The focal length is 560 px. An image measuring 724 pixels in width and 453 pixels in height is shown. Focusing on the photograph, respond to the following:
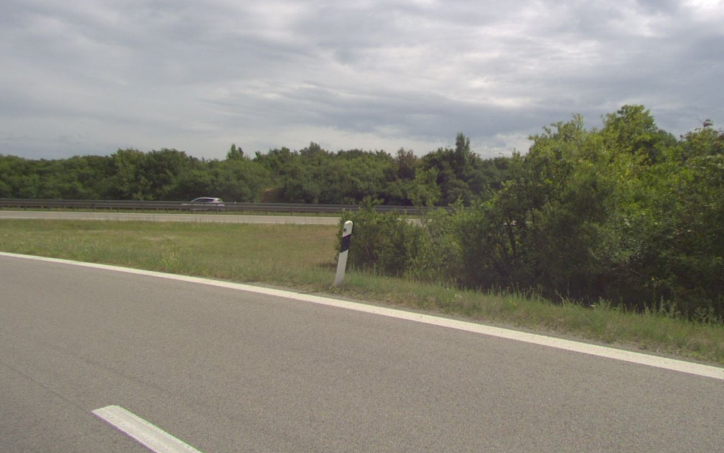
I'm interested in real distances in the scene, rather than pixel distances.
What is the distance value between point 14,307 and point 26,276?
3580 mm

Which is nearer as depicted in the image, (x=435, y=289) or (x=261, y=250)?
(x=435, y=289)

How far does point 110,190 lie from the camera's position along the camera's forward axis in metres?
65.1

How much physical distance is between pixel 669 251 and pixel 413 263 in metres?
7.59

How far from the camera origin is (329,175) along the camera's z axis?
66.8 metres

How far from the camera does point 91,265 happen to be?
42.7 feet

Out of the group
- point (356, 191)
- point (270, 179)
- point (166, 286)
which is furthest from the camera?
point (270, 179)

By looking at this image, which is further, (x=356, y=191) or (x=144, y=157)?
(x=144, y=157)

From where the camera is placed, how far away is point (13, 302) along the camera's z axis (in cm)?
843

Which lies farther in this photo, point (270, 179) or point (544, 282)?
point (270, 179)

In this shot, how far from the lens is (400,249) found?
16774 mm

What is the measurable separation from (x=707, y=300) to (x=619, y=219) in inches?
112

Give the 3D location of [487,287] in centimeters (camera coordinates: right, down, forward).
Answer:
(318, 149, 1420)

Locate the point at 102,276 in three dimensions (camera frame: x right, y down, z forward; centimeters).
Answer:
(-488, 89, 1105)

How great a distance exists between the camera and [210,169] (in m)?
72.2

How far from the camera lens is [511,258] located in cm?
1366

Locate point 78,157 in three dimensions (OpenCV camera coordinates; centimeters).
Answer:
(-3555, -848, 7270)

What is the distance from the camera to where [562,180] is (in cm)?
1332

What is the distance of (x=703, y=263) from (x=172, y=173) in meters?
66.3

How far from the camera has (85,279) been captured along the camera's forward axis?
34.5 ft

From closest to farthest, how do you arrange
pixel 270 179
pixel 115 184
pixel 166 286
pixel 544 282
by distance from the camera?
pixel 166 286
pixel 544 282
pixel 115 184
pixel 270 179

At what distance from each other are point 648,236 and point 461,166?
181 ft

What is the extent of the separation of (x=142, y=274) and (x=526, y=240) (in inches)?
319
